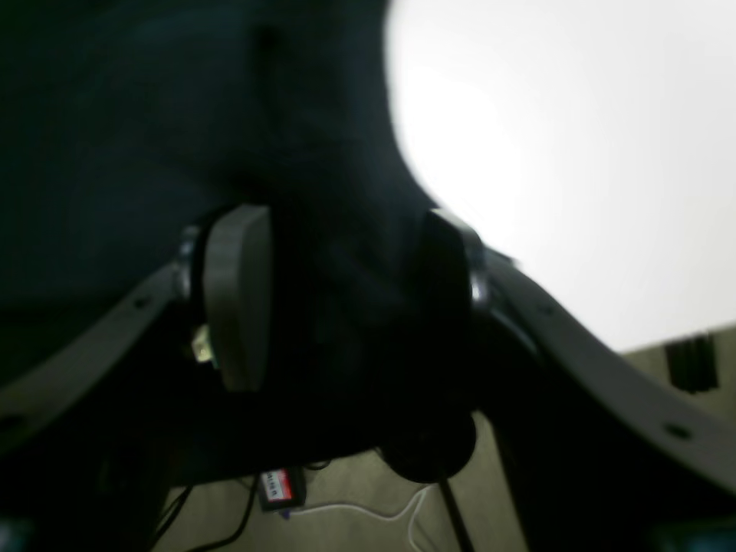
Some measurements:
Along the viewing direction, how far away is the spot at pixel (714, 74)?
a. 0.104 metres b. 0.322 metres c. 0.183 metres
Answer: c. 0.183 metres
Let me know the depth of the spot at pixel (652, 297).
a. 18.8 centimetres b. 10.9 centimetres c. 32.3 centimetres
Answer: a. 18.8 centimetres
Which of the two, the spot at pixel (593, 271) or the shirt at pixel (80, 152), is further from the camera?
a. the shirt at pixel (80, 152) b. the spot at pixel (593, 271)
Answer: b. the spot at pixel (593, 271)
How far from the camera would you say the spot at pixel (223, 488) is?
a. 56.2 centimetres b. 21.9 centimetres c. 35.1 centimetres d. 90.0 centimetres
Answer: d. 90.0 centimetres
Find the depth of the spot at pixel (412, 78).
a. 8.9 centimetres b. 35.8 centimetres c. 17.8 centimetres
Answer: c. 17.8 centimetres
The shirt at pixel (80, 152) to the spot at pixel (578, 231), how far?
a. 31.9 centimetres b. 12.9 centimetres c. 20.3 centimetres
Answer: c. 20.3 centimetres
